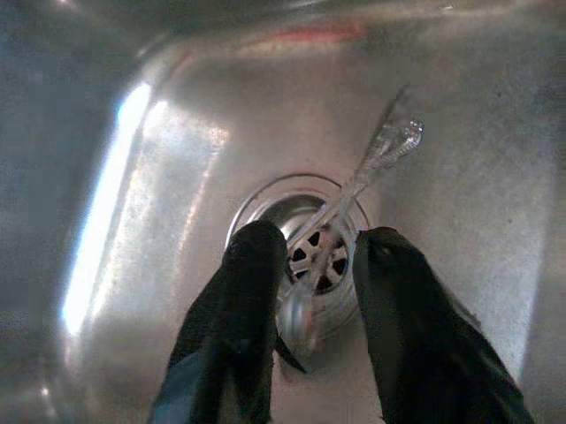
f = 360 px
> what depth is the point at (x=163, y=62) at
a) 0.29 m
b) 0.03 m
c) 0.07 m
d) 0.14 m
a) 0.29 m
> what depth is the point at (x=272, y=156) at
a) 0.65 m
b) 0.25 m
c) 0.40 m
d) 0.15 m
b) 0.25 m
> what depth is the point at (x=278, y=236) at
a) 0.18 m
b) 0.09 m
b) 0.09 m
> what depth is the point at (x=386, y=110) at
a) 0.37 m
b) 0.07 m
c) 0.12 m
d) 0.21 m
d) 0.21 m
